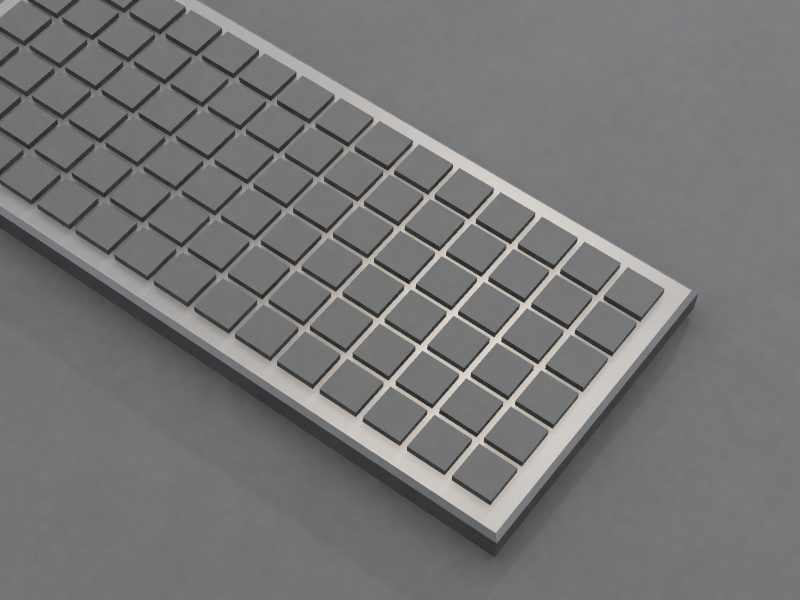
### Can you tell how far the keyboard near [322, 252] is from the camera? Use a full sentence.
The distance between the lens and the keyboard near [322, 252] is 685 mm.

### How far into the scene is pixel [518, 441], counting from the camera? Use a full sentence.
The range from the camera to pixel [518, 441] is 642 mm.

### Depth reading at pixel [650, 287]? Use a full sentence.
Looking through the camera, pixel [650, 287] is about 681 mm away.

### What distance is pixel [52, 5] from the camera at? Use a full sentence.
The z-distance from the camera to pixel [52, 5] is 752 mm.

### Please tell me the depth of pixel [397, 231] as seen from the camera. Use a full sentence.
The z-distance from the camera to pixel [397, 231] is 696 mm.

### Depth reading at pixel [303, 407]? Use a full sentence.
Measured from the camera, pixel [303, 407] is 651 mm away.

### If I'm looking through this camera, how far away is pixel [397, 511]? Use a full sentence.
Relative to the camera, pixel [397, 511] sits at a depth of 644 mm.

